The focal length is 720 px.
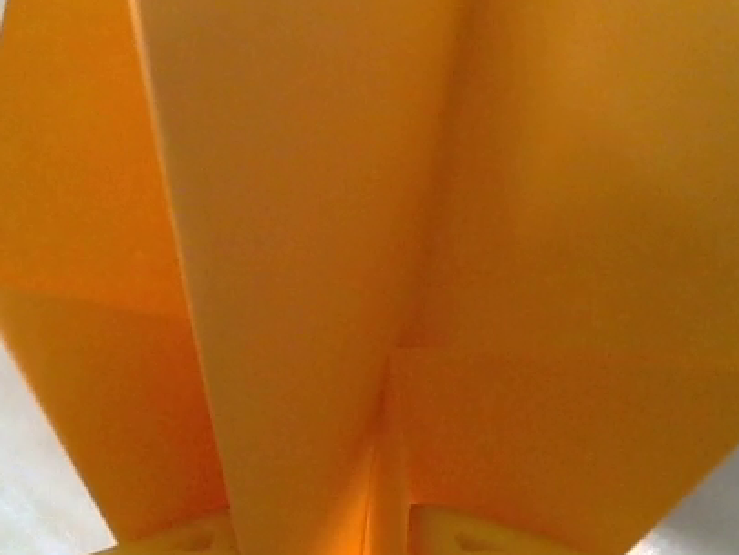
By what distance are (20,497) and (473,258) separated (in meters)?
0.106

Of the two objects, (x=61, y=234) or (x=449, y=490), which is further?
(x=449, y=490)

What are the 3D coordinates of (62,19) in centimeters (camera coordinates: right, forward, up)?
(-2.9, 6.5, 2.4)

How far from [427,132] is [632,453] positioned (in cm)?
3.9

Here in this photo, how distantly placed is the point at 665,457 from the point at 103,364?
5.6 cm

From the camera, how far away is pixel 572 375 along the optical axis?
7.3cm

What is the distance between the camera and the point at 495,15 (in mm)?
70

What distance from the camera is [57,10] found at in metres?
0.065

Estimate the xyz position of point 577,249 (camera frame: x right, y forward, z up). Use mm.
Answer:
(20, 71, 3)

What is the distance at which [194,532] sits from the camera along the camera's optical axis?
0.080 meters

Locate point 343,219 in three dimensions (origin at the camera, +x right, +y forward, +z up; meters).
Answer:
(-0.002, 0.065, 0.005)

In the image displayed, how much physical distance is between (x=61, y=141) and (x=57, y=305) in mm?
15

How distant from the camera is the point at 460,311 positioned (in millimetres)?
76

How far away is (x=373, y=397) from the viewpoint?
8.0cm

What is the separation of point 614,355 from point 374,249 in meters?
0.025

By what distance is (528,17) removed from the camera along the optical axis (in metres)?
0.069

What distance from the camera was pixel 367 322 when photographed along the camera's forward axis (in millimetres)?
74

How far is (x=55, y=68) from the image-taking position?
0.211 feet

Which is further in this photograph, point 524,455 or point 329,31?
point 524,455

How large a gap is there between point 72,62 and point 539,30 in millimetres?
44

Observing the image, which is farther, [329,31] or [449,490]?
[449,490]
